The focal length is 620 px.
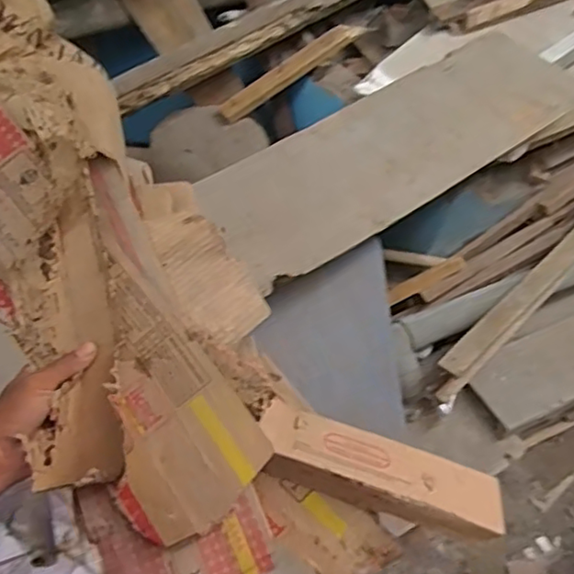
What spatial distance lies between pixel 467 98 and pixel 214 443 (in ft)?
4.309

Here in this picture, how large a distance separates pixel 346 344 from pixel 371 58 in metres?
1.111

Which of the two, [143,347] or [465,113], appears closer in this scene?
[143,347]

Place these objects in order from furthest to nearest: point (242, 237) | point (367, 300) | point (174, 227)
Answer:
point (367, 300) → point (242, 237) → point (174, 227)

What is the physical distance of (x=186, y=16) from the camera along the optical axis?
175.3 cm

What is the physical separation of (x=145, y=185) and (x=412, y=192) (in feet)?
2.641

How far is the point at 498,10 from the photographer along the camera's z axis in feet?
6.346

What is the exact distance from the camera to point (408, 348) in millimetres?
1741

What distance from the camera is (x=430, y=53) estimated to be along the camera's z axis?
5.643ft

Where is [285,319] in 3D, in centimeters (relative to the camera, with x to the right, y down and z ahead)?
(-0.5, 7.2, 140.6)

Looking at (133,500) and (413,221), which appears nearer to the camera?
(133,500)

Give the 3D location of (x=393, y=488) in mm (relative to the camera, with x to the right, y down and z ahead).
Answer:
(99, 188, 601)

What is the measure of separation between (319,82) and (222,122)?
1.167 ft

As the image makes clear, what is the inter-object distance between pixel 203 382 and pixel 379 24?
5.903ft

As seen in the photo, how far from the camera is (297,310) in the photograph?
1.404 m

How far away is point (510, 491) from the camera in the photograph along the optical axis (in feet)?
5.780

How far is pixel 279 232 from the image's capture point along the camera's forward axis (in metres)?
1.305

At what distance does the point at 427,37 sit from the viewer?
1.793m

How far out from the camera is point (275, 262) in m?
1.241

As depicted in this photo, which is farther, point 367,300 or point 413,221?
point 413,221

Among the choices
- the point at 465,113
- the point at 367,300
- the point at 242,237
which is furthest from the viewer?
the point at 465,113

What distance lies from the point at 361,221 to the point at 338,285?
6.08 inches

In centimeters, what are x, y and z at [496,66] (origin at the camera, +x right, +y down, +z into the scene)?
(55.6, -58.8, 168.1)
